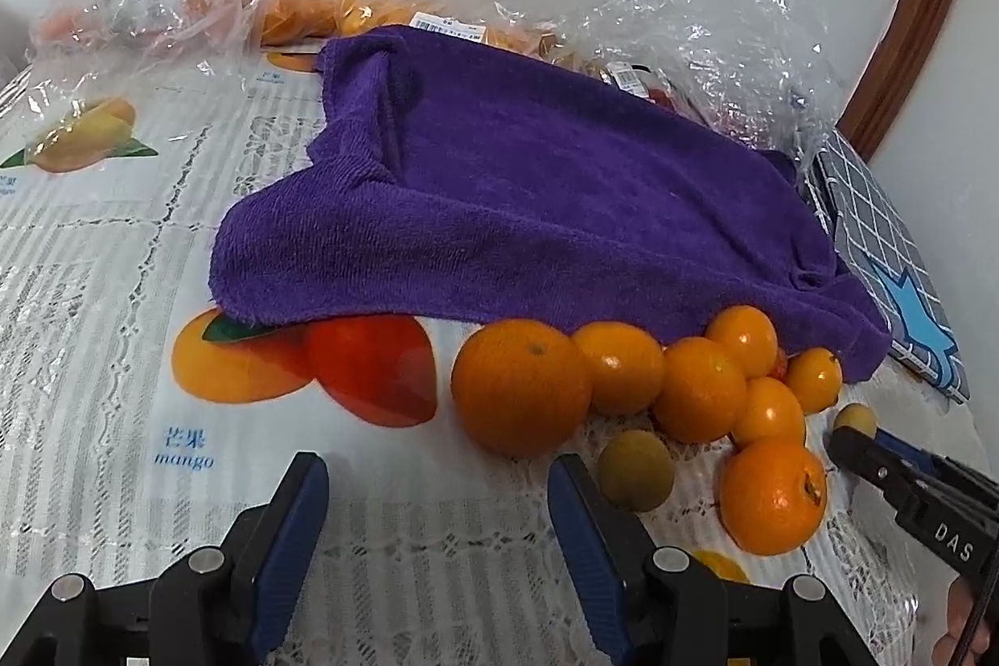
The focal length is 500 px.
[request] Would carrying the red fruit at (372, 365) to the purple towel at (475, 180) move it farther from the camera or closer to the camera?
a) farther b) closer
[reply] a
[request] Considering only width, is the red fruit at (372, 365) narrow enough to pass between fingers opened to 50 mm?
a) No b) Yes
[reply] b
